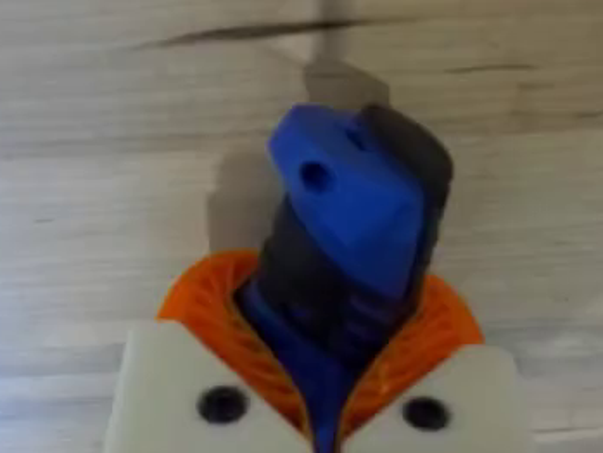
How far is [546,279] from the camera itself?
225 millimetres

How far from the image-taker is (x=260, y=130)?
7.63 inches

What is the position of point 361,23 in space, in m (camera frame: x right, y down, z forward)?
(0.017, -0.057, 0.179)

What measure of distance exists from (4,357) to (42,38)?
0.12 m

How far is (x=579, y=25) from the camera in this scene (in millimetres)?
181

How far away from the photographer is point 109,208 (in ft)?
0.67

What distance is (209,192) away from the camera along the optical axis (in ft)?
0.67

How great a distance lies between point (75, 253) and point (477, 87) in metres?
0.14

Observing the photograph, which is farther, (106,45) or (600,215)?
(600,215)

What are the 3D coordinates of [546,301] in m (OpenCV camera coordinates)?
(0.090, 0.028, 0.229)

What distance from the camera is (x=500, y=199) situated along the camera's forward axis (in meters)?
0.21

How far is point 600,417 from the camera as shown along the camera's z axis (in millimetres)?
260

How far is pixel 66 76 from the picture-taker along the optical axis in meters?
0.18

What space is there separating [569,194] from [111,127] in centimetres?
14.8

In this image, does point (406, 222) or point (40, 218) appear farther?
point (40, 218)

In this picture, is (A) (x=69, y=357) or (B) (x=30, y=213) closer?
(B) (x=30, y=213)

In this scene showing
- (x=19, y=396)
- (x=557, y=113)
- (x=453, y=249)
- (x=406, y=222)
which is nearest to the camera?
(x=406, y=222)

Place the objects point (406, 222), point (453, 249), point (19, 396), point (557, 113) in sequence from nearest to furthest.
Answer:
point (406, 222) < point (557, 113) < point (453, 249) < point (19, 396)

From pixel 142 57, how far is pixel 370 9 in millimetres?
66

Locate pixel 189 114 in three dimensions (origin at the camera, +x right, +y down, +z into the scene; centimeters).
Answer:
(-3.3, -3.3, 19.1)

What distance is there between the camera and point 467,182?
0.672 ft

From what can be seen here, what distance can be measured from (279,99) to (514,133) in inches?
2.91

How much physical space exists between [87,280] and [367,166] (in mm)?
109
